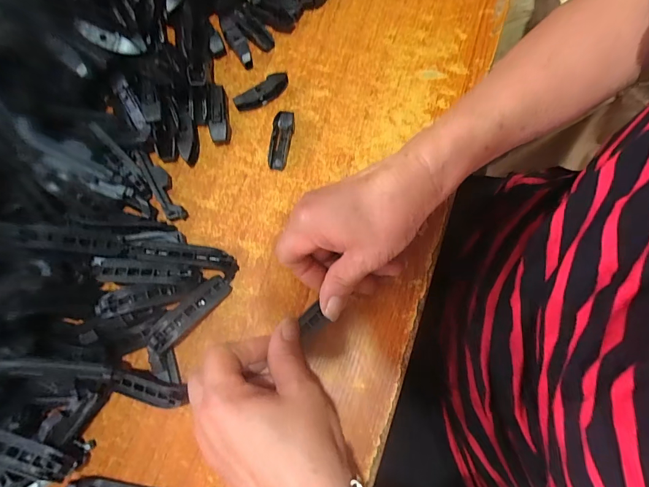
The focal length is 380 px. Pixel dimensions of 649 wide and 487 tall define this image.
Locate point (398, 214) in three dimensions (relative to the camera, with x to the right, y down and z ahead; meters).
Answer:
(0.046, -0.018, 0.235)

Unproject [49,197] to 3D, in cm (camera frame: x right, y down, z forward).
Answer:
(-20.5, -3.4, 28.0)

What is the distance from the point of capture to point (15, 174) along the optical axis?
10.86 inches

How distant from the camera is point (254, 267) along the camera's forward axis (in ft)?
1.017

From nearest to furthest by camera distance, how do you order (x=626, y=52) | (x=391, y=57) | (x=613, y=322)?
1. (x=613, y=322)
2. (x=626, y=52)
3. (x=391, y=57)

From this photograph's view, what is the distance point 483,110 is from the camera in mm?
244

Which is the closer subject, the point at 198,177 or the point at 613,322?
the point at 613,322

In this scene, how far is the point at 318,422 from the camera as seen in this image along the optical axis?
21.1cm

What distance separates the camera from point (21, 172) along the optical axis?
276 mm

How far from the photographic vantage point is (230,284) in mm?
306

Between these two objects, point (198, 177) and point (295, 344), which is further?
point (198, 177)

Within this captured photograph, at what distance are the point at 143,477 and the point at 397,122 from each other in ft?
1.139

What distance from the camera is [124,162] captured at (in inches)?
12.19

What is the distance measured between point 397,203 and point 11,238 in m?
0.264

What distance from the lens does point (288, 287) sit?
306 mm

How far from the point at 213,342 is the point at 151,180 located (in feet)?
0.469

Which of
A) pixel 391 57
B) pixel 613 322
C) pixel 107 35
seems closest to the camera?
pixel 613 322

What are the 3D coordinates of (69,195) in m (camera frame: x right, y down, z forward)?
(-0.193, -0.036, 0.284)

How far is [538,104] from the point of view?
24.3cm

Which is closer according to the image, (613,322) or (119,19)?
(613,322)

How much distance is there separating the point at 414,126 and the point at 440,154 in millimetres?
115

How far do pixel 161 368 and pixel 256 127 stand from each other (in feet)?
0.706

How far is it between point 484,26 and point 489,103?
175 millimetres
